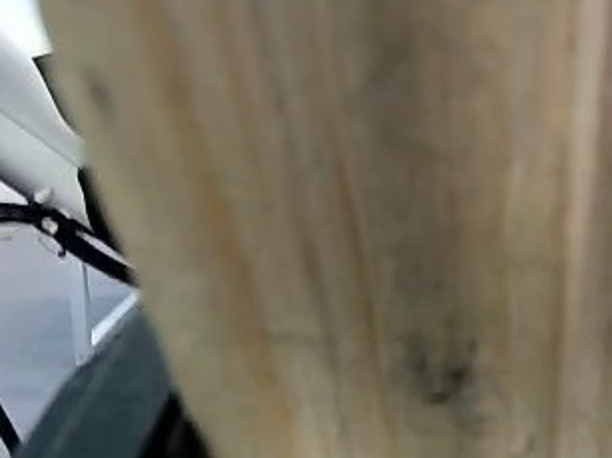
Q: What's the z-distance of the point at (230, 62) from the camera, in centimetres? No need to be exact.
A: 5 cm
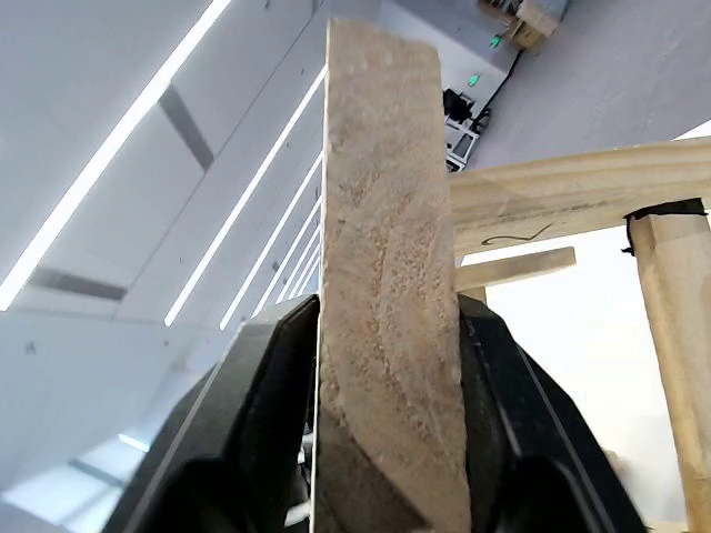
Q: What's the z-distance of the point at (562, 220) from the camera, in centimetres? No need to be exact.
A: 13 cm
